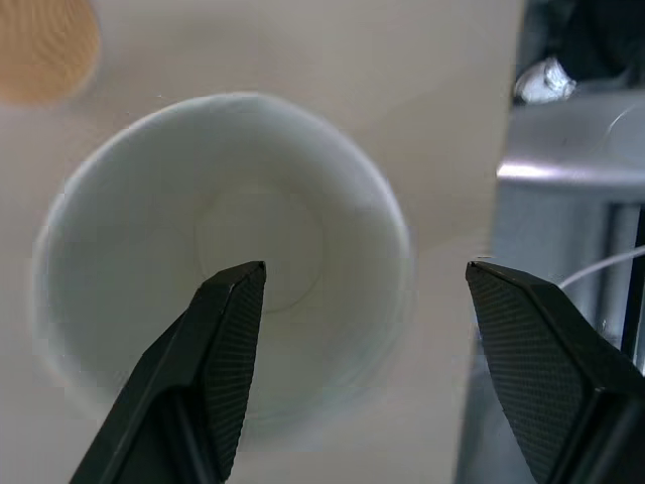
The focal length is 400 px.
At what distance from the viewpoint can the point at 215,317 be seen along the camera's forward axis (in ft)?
0.23

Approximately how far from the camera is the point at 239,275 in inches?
3.33

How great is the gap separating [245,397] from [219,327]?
0.02 metres

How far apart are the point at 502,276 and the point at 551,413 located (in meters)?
0.03

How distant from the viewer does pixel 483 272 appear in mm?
97

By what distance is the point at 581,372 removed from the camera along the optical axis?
6.0 cm

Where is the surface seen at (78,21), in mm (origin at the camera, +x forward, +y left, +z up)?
(155, 97, 88)

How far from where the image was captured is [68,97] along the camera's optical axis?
0.573ft

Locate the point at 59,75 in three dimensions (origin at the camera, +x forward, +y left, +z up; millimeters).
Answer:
(160, 108, 69)

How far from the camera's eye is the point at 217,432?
0.07m

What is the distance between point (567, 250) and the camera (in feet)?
2.85

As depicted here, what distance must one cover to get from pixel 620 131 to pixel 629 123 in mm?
11

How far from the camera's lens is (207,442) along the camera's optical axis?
2.49 inches

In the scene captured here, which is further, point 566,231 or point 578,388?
point 566,231

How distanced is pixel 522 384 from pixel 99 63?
0.20m

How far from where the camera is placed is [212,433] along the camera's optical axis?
6.3 cm

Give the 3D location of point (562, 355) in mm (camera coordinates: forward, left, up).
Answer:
(63, -39, -18)

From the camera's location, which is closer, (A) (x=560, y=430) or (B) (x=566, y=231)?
(A) (x=560, y=430)

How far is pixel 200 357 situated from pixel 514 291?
6.1cm

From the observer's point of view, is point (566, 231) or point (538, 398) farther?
point (566, 231)
